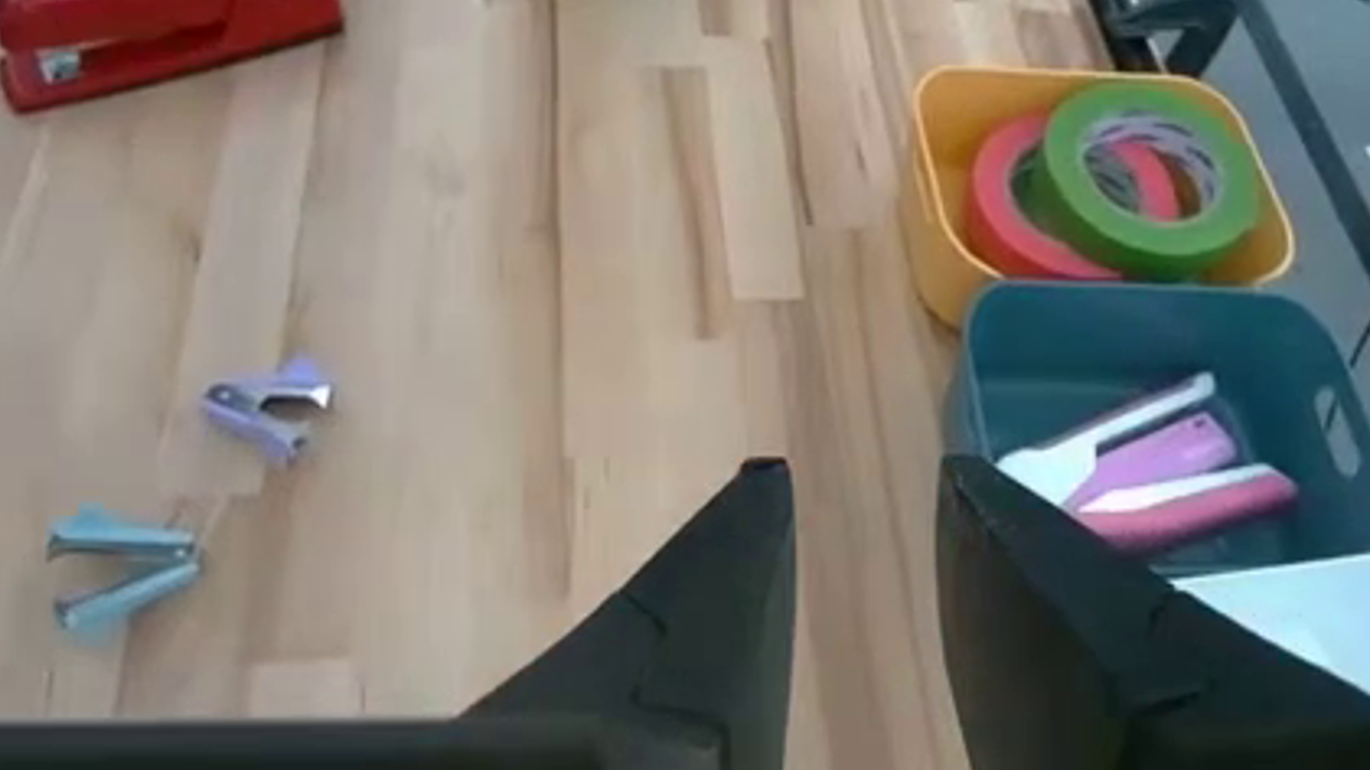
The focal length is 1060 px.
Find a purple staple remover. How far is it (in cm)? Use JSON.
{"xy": [295, 389], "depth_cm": 50.4}
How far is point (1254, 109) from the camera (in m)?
2.060
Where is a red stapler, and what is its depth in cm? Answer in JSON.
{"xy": [125, 24], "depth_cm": 57.3}
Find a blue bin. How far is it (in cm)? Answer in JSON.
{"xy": [1078, 347], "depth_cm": 56.8}
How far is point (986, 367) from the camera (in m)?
0.572
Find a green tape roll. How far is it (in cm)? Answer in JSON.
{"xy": [1156, 249], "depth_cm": 55.0}
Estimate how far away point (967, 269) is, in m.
0.534
